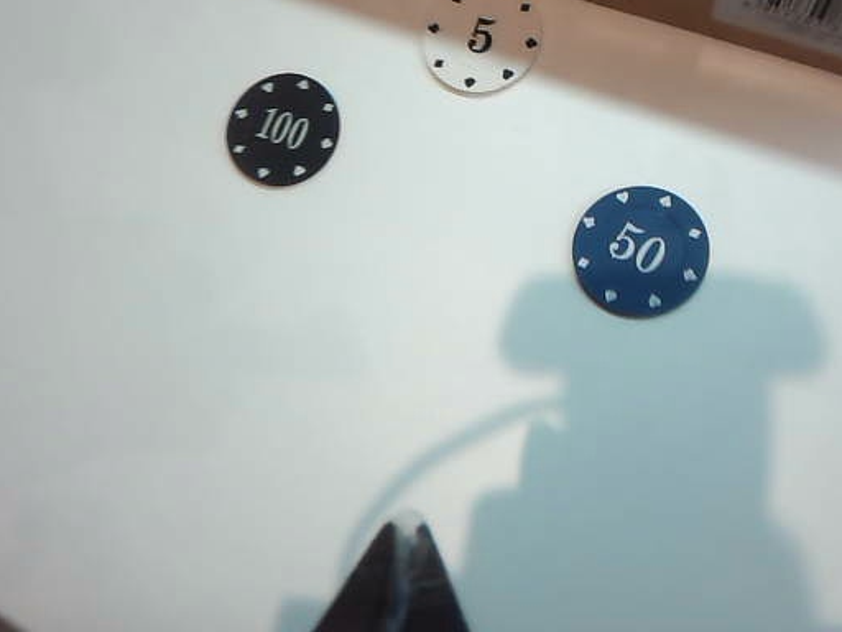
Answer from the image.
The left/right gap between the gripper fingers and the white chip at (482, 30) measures 0.8cm to the right.
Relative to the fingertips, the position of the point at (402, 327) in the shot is higher.
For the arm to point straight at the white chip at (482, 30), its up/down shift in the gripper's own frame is 1.3cm up.
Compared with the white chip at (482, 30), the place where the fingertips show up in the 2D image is lower.
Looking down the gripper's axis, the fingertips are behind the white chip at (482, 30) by 17.4cm.
